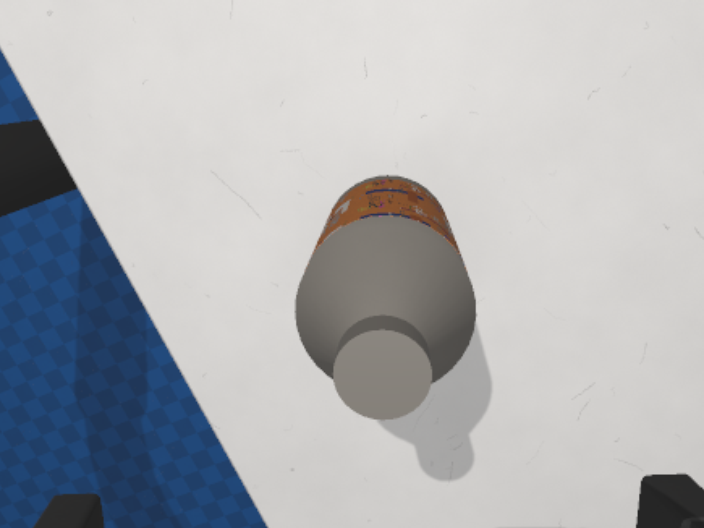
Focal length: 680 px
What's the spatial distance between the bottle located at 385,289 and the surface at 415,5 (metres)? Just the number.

0.186

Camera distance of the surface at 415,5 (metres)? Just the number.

0.355

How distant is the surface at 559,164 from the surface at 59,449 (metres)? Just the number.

1.064

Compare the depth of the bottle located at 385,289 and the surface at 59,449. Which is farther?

surface at 59,449

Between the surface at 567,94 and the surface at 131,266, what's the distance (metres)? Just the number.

0.258

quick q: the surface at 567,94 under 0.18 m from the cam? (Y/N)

N

